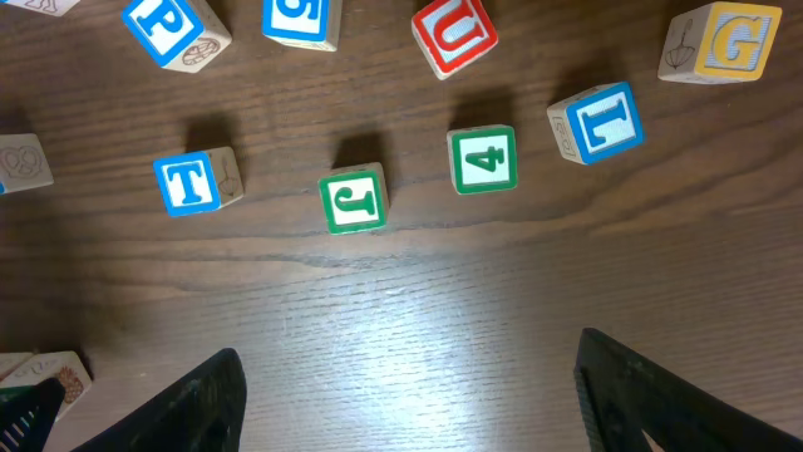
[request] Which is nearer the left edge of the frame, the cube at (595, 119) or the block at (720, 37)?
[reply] the cube
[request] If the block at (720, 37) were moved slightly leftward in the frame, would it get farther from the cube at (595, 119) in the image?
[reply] no
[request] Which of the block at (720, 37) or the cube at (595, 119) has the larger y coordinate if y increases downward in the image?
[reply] the cube
